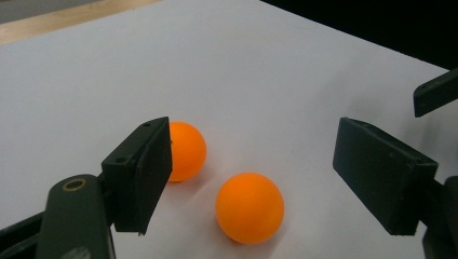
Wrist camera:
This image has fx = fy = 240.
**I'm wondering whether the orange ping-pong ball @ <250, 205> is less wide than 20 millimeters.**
no

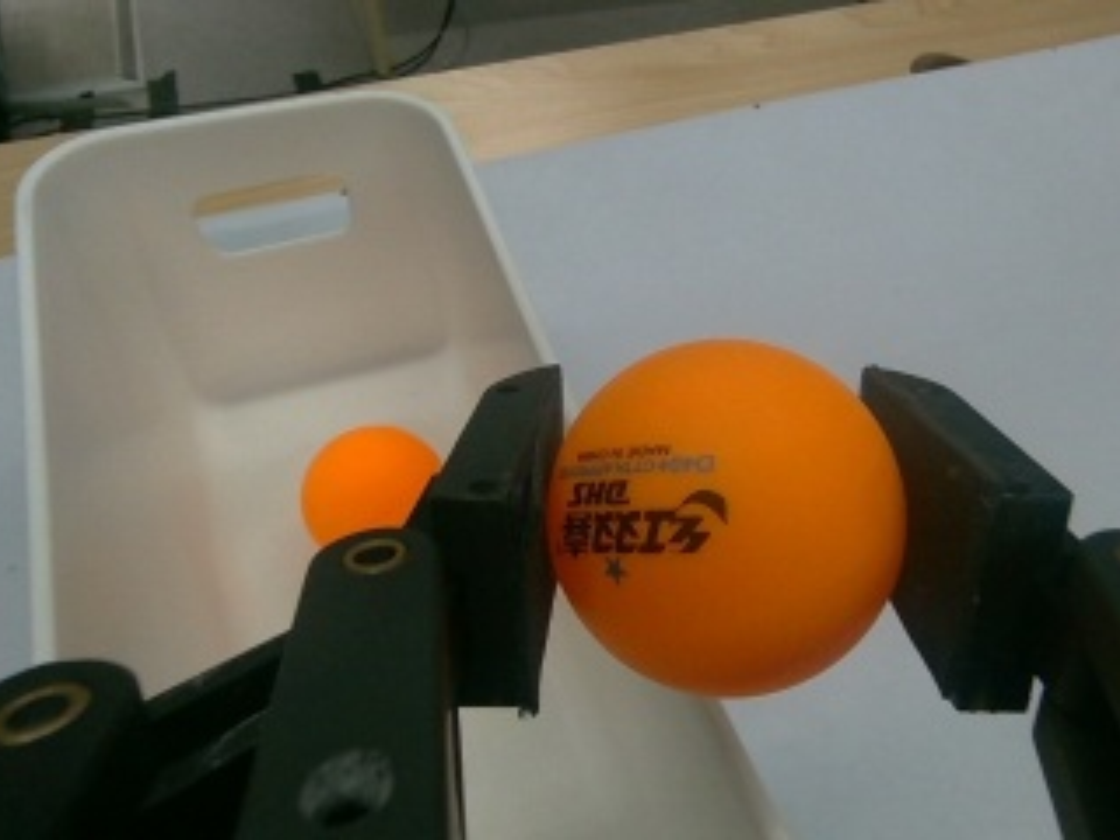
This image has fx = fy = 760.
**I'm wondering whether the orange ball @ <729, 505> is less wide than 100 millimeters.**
yes

